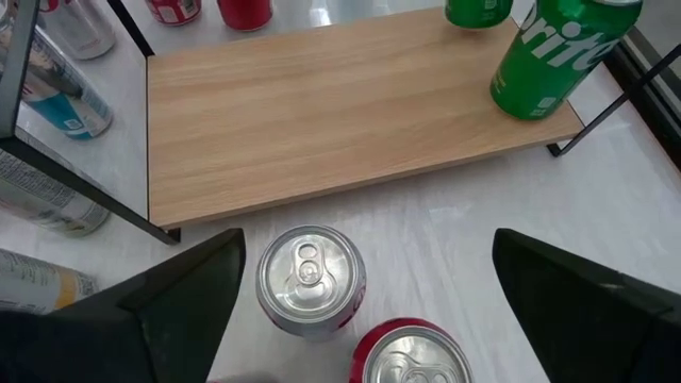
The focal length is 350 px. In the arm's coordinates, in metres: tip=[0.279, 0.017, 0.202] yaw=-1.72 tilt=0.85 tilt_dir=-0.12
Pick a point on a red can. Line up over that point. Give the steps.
Red can: at (309, 281)
Spot straight below the gripper: (361, 302)
Error right in the picture ≈ -0.029 m
Error up in the picture ≈ 0.009 m
Picture right, in the arm's axes = (cos(yaw), sin(yaw)) = (cos(-1.72), sin(-1.72)) = (-0.149, -0.989)
Picture up, in the arm's axes = (-sin(yaw), cos(yaw)) = (0.989, -0.149)
Move = error right × picture right + error up × picture up = -0.029 × (-0.149, -0.989) + 0.009 × (0.989, -0.149) = (0.013, 0.027) m
Goal = tip + move = (0.279, 0.017) + (0.013, 0.027) = (0.292, 0.044) m
Distance to move = √(0.013² + 0.027²) = 0.030 m
Lined up before moving (within 0.02 m)? 0.030 ≥ 0.02, so no
